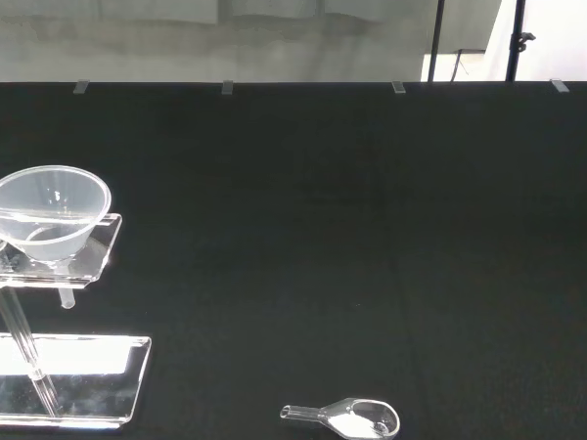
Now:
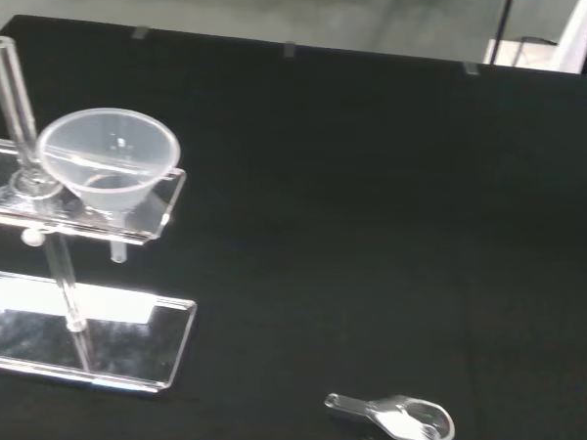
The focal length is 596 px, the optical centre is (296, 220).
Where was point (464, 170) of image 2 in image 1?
[398, 184]
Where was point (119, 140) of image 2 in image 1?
[56, 193]
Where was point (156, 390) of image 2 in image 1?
[118, 425]
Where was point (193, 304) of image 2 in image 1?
[148, 340]
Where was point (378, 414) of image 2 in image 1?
[329, 418]
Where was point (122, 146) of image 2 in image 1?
[59, 199]
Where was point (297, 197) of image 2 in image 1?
[243, 226]
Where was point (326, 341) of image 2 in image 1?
[278, 359]
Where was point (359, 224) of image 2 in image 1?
[303, 245]
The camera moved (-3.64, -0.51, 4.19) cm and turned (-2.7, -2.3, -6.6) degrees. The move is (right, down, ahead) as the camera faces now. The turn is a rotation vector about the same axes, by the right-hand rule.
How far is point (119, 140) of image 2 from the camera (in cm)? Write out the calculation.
Match in image 1: (56, 193)
Lens distortion: small
With the camera's turn undone = (56, 193) rotated by (2.7, 2.3, 6.6) degrees = (89, 140)
Shift in x = 89 − 119 = -30 px
Pixels from centre = 89 − 296 = -207 px
Depth = (focal length × move right − pixels from centre × move ahead) ÷ shift = (596 × (-3.64) − (-207) × 4.19) ÷ (-30) = (-2169.44 − (-867.33)) ÷ (-30) = -1302.11 ÷ (-30) = 43.4 cm
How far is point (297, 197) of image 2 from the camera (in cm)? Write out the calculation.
Match in image 1: (243, 226)
Lens distortion: small
With the camera's turn undone = (243, 226) rotated by (2.7, 2.3, 6.6) degrees = (268, 193)
Shift in x = 268 − 297 = -29 px
Pixels from centre = 268 − 296 = -28 px
Depth = (focal length × move right − pixels from centre × move ahead) ÷ shift = (596 × (-3.64) − (-28) × 4.19) ÷ (-29) = (-2169.44 − (-117.32)) ÷ (-29) = -2052.12 ÷ (-29) = 70.8 cm
